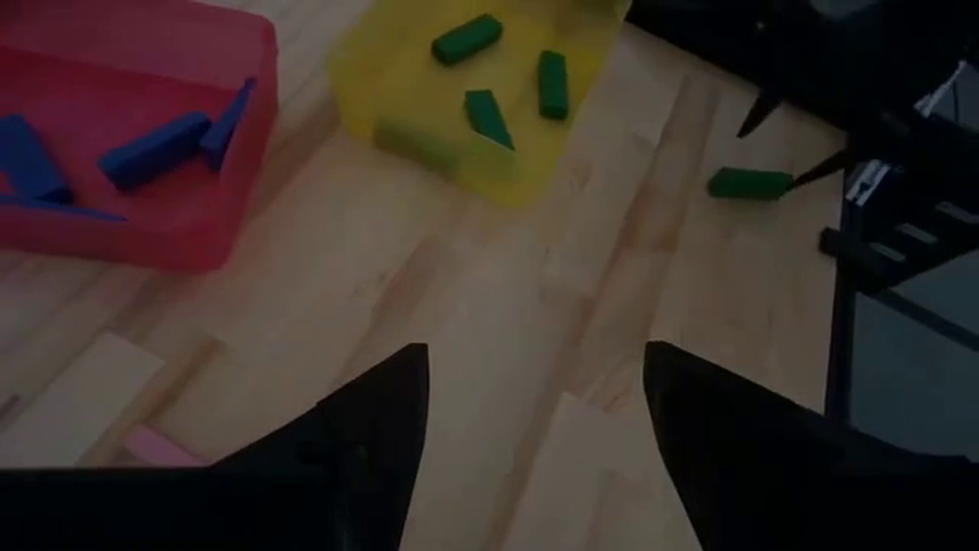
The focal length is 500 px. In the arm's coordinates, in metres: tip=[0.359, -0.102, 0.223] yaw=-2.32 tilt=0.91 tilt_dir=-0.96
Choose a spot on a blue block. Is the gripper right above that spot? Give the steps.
Blue block: at (150, 155)
Spot straight below the gripper: (414, 493)
Gap right in the image ≈ -0.201 m
Gap up in the image ≈ 0.206 m
Image right, in the arm's axes = (cos(yaw), sin(yaw)) = (cos(-2.32), sin(-2.32)) = (-0.681, -0.732)
Image up, in the arm's axes = (-sin(yaw), cos(yaw)) = (0.732, -0.681)
Move = gap right * image right + gap up * image up = -0.201 * (-0.681, -0.732) + 0.206 * (0.732, -0.681) = (0.288, 0.007) m
Goal = tip + move = (0.359, -0.102) + (0.288, 0.007) = (0.647, -0.095) m
Length of the move = sqrt(0.288^2 + 0.007^2) = 0.288 m
Lined up (within 0.02 m)? 0.288 >= 0.02, so no
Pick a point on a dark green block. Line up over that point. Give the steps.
Dark green block: at (736, 184)
Spot straight below the gripper: (414, 493)
Gap right in the image ≈ 0.269 m
Gap up in the image ≈ 0.266 m
Image right, in the arm's axes = (cos(yaw), sin(yaw)) = (cos(-2.32), sin(-2.32)) = (-0.681, -0.732)
Image up, in the arm's axes = (-sin(yaw), cos(yaw)) = (0.732, -0.681)
Move = gap right * image right + gap up * image up = 0.269 * (-0.681, -0.732) + 0.266 * (0.732, -0.681) = (0.012, -0.378) m
Goal = tip + move = (0.359, -0.102) + (0.012, -0.378) = (0.371, -0.480) m
Length of the move = sqrt(0.012^2 + (-0.378)^2) = 0.378 m
Already lined up (within 0.02 m)? 0.378 >= 0.02, so no
